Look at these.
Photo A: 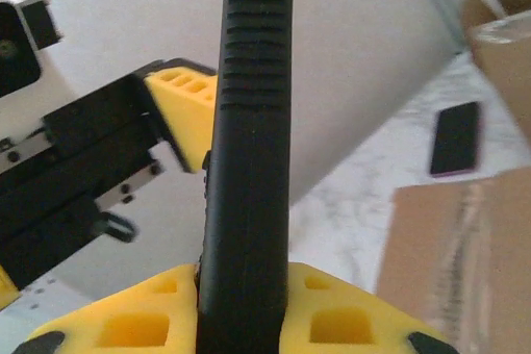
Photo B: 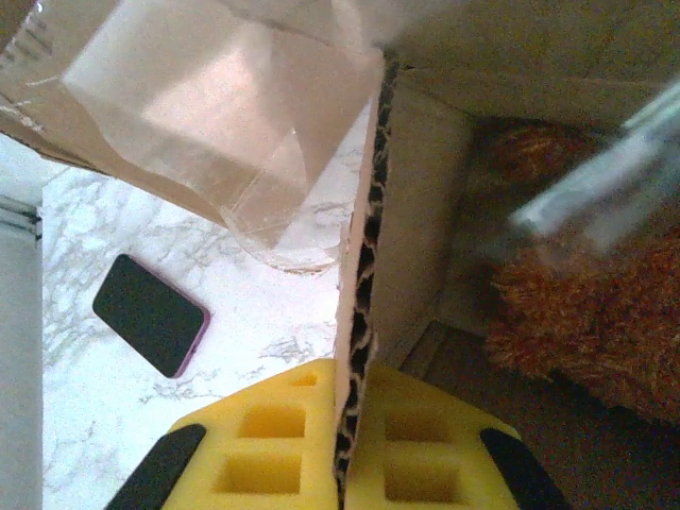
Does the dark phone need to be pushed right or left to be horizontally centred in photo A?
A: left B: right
A: left
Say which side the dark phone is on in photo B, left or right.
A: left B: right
A: left
